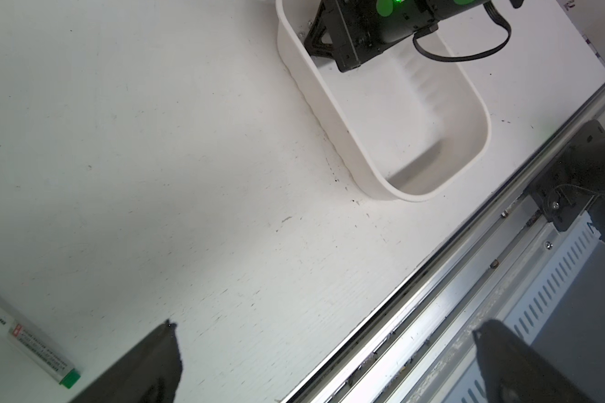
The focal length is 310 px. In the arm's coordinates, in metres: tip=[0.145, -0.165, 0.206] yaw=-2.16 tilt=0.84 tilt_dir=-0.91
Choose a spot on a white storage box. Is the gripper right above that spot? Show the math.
White storage box: pixel (402, 116)
Spot straight below the gripper: (259, 292)
Gap right in the picture ≈ 0.156 m
Gap up in the picture ≈ 0.182 m
Picture right, in the arm's axes = (cos(yaw), sin(yaw)) = (cos(-2.16), sin(-2.16)) = (-0.556, -0.831)
Picture up, in the arm's axes = (-sin(yaw), cos(yaw)) = (0.831, -0.556)
Move = gap right × picture right + gap up × picture up = 0.156 × (-0.556, -0.831) + 0.182 × (0.831, -0.556) = (0.065, -0.231) m
New position = tip + move = (0.145, -0.165) + (0.065, -0.231) = (0.210, -0.396) m
Distance to move = √(0.065² + (-0.231)²) = 0.240 m
Lined up (within 0.02 m)? 0.240 ≥ 0.02, so no
